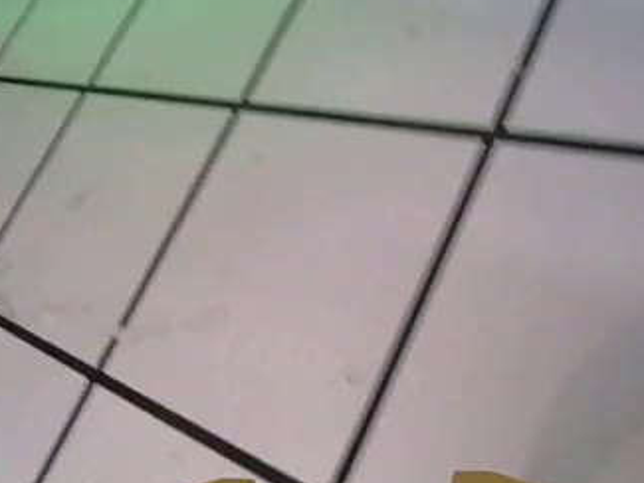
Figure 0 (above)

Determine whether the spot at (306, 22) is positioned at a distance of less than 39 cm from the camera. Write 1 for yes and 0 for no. 1
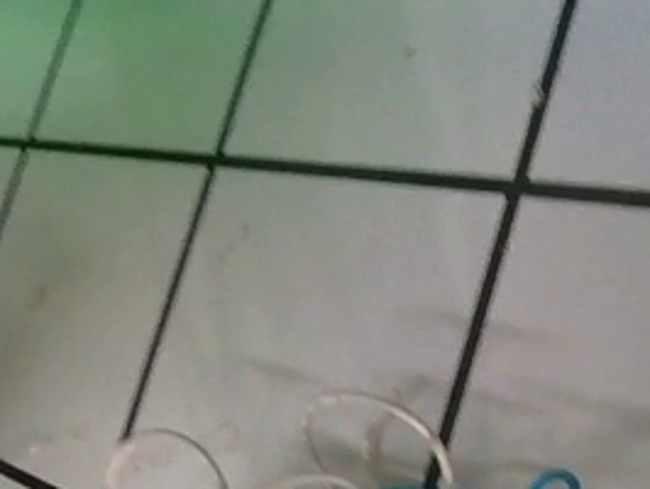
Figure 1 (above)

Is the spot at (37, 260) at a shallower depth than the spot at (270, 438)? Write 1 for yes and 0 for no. 0
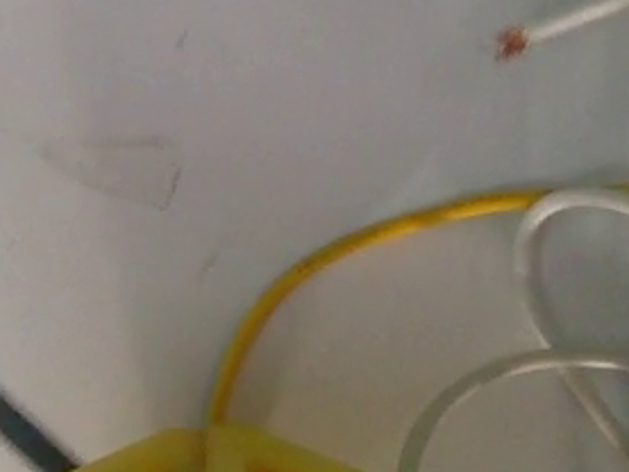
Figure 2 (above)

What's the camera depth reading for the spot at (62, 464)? 9.8 cm
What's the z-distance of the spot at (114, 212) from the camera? 9.7 cm
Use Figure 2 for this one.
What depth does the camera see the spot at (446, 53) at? 9.9 cm
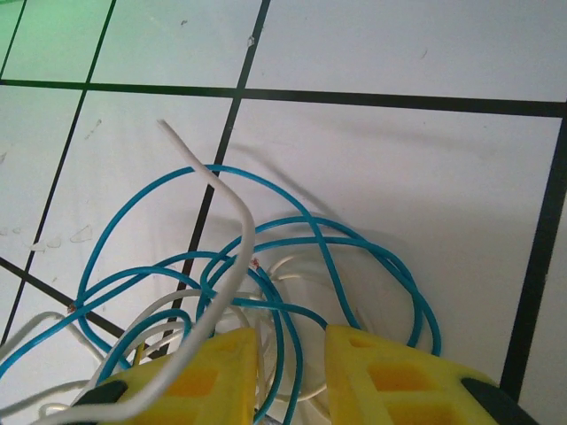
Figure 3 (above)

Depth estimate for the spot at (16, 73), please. 21.6 cm
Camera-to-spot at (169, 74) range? 14.9 cm
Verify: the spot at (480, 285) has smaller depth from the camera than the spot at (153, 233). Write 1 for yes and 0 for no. 1
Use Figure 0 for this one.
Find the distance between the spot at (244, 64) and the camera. 27.6 cm
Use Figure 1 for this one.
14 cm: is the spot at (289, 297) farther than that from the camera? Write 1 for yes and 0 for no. 1
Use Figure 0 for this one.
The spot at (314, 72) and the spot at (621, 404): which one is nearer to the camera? the spot at (621, 404)
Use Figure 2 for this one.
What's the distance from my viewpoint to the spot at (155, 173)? 9.8 cm
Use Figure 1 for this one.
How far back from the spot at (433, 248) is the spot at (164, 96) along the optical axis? 8.7 cm
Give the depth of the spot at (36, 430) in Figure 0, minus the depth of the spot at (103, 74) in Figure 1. -7.6 cm
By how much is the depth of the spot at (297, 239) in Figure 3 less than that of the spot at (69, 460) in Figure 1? 16.7 cm
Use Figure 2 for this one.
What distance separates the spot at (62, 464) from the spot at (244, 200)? 3.5 cm
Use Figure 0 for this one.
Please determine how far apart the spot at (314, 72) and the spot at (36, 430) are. 14.4 cm
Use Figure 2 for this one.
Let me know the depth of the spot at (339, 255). 9.9 cm
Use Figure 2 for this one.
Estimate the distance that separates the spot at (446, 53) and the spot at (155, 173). 3.4 cm
